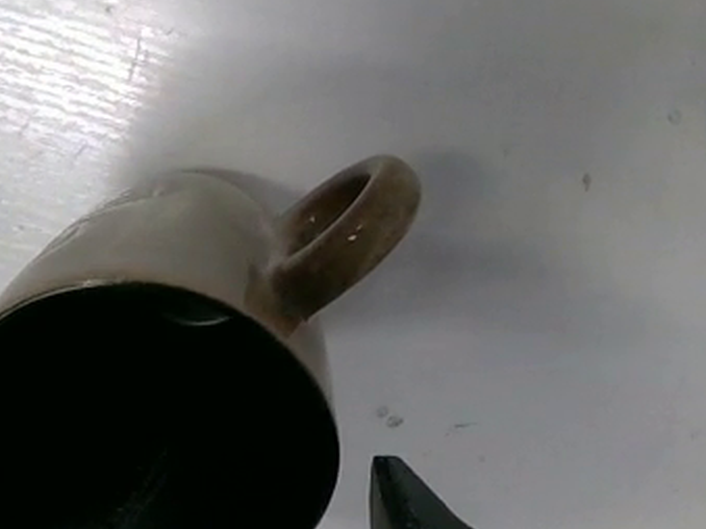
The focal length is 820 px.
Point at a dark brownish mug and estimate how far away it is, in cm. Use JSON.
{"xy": [157, 334], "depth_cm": 20.7}
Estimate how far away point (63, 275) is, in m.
0.124
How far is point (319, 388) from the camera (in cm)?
13.0
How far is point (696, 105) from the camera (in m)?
0.190
